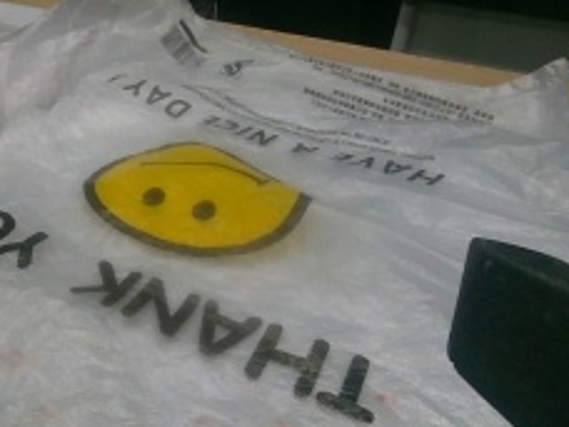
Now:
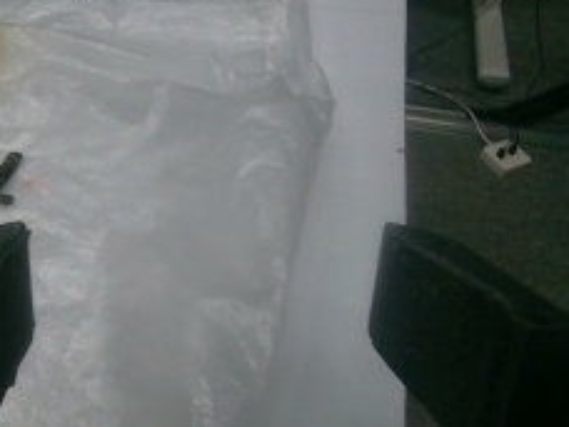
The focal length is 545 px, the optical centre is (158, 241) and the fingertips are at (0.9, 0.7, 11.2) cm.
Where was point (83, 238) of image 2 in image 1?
out of view
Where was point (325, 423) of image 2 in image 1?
out of view
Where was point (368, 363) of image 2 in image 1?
out of view
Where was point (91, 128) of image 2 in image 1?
[442, 349]
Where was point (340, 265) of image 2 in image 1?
out of view
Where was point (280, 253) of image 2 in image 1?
out of view
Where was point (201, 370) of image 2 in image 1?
out of view
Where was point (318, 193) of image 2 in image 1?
out of view
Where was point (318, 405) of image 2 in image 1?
out of view
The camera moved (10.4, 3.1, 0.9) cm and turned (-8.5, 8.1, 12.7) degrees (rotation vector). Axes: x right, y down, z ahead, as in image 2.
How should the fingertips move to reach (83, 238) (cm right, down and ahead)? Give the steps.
Match in image 1: out of view, so can't triangulate
Depth by eye: about 17.3 cm
Right of the camera = (x - centre x) * depth / focal length = (83 - 158) * 17.3 / 545 = -2.4 cm
Down from the camera = (y - centre y) * depth / focal length = (238 - 241) * 17.3 / 545 = -0.1 cm
From the fingertips = (right, down, depth) - fingertips = (-2.4, -0.1, 17.3) - (0.9, 0.7, 11.2) = (-3.3, -0.8, 6.1) cm
Would the fingertips close on that exact spot? no
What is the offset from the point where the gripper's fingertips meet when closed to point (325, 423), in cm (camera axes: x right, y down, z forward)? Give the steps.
Match in image 1: out of view, so can't triangulate
Depth by eye: about 13.4 cm
Right of the camera = (x - centre x) * depth / focal length = (325 - 158) * 13.4 / 545 = 4.1 cm
Down from the camera = (y - centre y) * depth / focal length = (423 - 241) * 13.4 / 545 = 4.5 cm
From the fingertips = (right, down, depth) - fingertips = (4.1, 4.5, 13.4) - (0.9, 0.7, 11.2) = (3.2, 3.8, 2.2) cm
Would the fingertips close on that exact spot? no
